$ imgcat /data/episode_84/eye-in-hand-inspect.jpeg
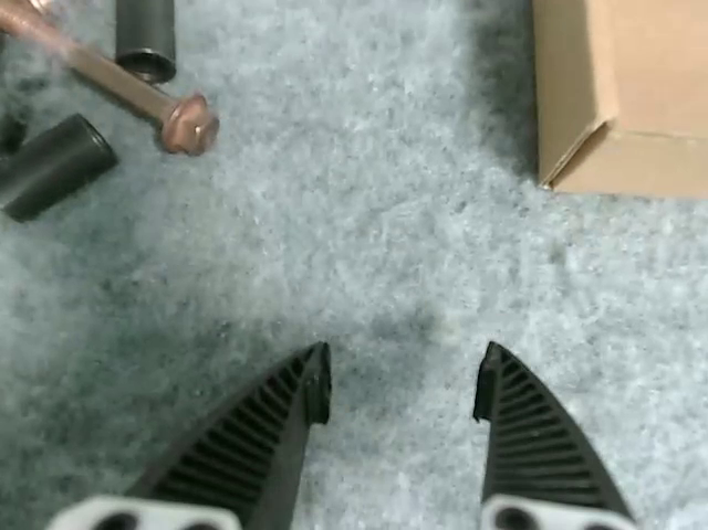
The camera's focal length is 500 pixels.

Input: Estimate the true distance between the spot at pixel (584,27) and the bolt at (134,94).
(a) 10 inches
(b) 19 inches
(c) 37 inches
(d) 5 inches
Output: (d) 5 inches
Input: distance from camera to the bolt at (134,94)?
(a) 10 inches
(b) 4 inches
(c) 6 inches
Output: (c) 6 inches
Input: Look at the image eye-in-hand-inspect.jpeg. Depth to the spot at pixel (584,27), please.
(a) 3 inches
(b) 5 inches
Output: (b) 5 inches
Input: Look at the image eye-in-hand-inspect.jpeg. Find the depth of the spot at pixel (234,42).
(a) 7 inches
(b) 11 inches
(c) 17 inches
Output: (a) 7 inches
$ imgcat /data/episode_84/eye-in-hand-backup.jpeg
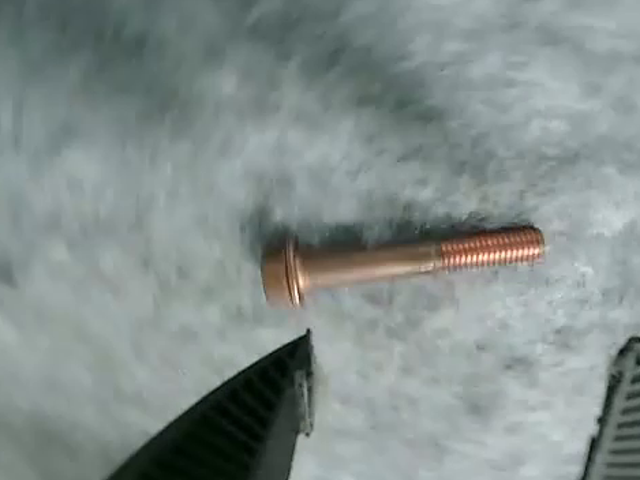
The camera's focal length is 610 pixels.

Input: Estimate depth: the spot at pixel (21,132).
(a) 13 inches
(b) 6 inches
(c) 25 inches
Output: (b) 6 inches
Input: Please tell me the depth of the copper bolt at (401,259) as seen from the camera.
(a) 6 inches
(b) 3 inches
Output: (a) 6 inches
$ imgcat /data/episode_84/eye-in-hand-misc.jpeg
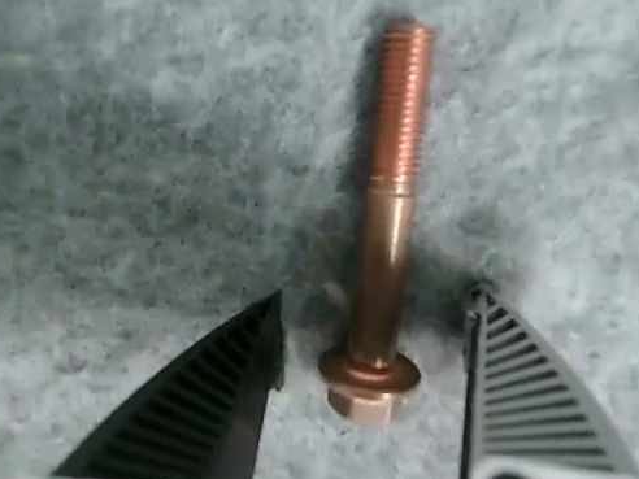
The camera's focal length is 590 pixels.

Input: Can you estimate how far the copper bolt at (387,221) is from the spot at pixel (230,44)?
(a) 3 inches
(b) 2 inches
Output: (b) 2 inches
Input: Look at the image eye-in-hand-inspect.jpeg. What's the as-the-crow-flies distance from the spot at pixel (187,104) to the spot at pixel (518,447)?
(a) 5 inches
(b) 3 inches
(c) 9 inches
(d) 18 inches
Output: (a) 5 inches
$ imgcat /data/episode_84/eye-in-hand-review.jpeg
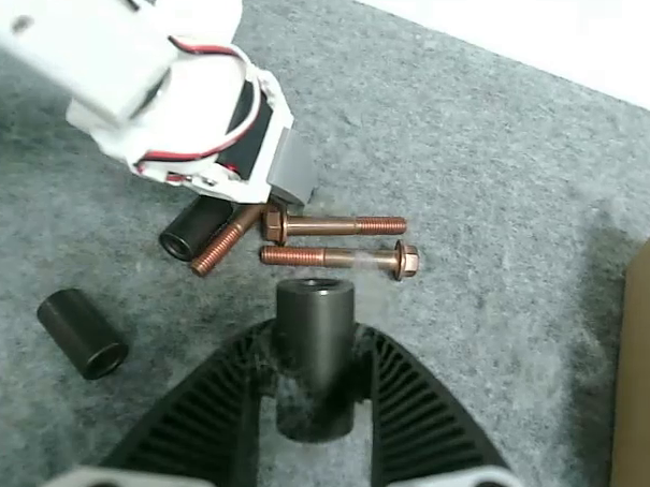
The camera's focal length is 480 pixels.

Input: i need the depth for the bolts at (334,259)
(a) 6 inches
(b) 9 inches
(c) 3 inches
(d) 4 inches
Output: (b) 9 inches
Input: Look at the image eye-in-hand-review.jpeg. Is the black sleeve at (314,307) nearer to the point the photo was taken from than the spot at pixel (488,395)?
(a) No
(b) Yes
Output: (b) Yes
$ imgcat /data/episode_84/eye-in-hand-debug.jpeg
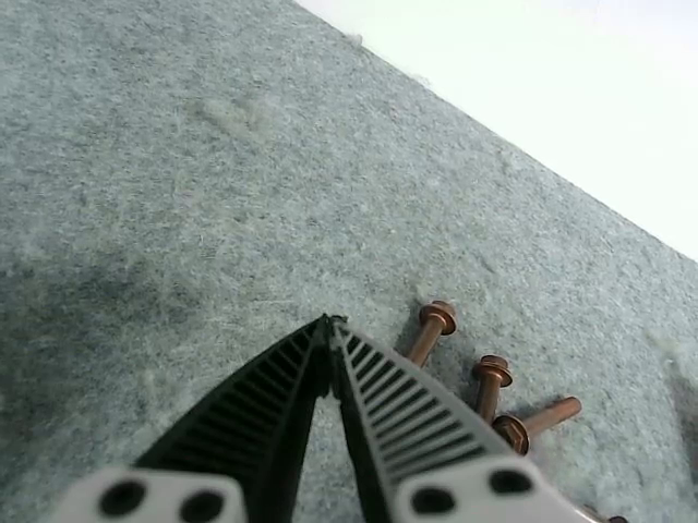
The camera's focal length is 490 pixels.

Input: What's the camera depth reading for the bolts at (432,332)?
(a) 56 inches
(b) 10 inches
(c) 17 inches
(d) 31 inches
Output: (b) 10 inches
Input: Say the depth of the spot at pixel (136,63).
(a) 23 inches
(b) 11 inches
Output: (b) 11 inches
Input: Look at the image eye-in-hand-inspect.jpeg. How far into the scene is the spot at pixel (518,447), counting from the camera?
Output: 4 inches
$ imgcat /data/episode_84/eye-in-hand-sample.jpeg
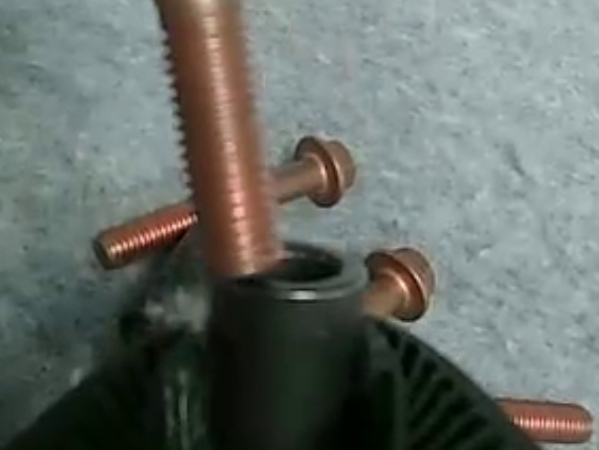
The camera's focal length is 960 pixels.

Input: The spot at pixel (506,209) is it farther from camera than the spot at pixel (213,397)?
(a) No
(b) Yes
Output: (b) Yes
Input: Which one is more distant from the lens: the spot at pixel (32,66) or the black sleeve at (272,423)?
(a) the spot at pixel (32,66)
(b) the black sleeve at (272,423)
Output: (a) the spot at pixel (32,66)
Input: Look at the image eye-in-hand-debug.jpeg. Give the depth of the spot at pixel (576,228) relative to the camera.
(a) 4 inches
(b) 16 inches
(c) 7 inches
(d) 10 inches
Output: (b) 16 inches
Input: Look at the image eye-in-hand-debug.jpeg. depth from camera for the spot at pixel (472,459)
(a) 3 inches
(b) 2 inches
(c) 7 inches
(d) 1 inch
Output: (a) 3 inches
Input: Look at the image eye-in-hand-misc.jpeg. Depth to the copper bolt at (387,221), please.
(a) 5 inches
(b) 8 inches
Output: (a) 5 inches
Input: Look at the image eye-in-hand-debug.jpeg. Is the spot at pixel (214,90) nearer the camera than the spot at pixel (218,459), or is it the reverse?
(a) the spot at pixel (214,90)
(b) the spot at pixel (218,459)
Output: (b) the spot at pixel (218,459)
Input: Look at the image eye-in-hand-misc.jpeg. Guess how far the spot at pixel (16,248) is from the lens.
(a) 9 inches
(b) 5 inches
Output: (b) 5 inches
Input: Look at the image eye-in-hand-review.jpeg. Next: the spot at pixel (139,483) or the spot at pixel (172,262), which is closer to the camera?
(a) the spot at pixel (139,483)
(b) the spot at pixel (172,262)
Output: (a) the spot at pixel (139,483)
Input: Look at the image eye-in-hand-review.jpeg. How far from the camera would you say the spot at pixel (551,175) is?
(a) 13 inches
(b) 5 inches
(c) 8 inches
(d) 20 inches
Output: (a) 13 inches
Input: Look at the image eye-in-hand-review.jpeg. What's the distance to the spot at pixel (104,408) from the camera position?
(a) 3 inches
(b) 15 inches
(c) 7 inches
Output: (c) 7 inches
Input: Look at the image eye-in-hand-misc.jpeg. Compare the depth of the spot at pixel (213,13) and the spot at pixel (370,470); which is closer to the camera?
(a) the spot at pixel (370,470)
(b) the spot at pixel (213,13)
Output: (b) the spot at pixel (213,13)
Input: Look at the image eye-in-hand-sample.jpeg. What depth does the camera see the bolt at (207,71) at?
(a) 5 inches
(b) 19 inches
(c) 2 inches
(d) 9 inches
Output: (a) 5 inches
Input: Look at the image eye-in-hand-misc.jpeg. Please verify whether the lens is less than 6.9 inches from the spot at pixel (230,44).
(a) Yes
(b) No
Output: (a) Yes
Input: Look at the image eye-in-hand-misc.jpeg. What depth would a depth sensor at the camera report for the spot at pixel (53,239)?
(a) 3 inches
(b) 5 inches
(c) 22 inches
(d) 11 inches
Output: (b) 5 inches
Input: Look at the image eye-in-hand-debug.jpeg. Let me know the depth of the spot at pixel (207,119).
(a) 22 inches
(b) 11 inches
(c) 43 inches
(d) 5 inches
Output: (b) 11 inches
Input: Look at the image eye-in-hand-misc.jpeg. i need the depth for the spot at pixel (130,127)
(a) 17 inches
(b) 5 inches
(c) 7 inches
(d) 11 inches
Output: (b) 5 inches
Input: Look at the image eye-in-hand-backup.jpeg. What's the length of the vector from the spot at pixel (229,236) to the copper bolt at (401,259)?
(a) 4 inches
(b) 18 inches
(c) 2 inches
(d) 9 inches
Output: (c) 2 inches
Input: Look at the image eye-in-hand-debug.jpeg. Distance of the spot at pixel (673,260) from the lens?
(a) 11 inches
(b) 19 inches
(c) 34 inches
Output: (b) 19 inches
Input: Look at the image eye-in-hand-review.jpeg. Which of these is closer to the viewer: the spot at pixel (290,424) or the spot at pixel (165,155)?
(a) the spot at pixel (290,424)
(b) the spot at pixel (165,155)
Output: (a) the spot at pixel (290,424)
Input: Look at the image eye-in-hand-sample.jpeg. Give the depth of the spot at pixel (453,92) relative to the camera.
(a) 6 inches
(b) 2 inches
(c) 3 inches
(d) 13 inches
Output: (d) 13 inches
